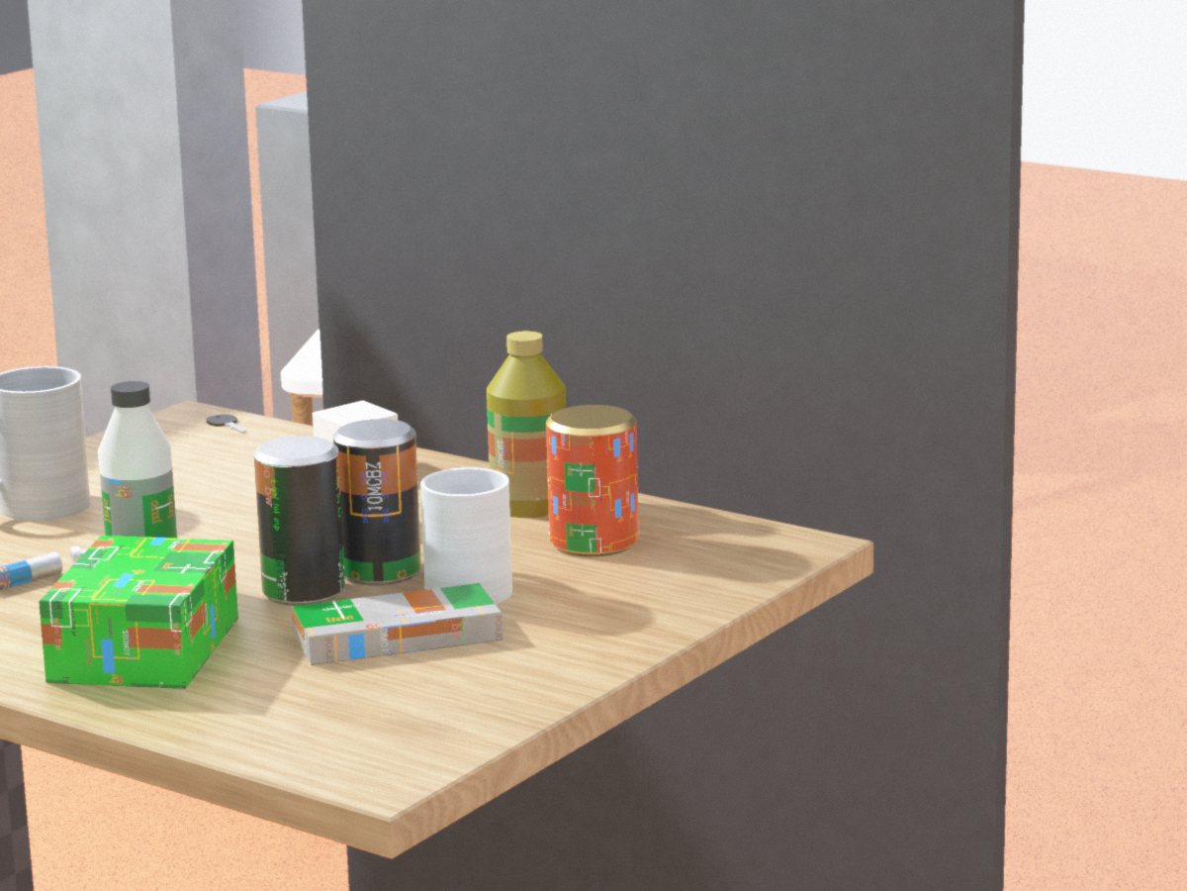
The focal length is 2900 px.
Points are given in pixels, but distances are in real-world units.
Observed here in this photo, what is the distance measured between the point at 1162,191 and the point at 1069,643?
2.807m

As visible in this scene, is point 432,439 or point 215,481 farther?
point 432,439

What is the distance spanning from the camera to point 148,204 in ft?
14.788

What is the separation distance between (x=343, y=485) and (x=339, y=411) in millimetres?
295

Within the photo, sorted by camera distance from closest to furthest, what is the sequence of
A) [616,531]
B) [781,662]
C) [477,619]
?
[477,619]
[616,531]
[781,662]

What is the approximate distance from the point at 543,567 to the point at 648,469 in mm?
448

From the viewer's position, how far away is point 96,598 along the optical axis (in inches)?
83.83

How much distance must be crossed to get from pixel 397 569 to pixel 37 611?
28.5 centimetres

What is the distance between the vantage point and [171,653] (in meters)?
2.125

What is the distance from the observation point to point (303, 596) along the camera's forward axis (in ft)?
7.488

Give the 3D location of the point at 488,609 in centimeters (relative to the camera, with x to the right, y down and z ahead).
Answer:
(-8.0, 12.4, 220.9)

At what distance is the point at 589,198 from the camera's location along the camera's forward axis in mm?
2745

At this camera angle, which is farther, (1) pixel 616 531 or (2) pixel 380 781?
(1) pixel 616 531

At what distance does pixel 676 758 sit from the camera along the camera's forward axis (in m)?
2.866

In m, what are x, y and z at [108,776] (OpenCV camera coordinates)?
(-0.616, 0.420, 3.691)

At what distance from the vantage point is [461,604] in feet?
7.283

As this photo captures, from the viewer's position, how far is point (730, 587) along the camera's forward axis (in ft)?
7.568
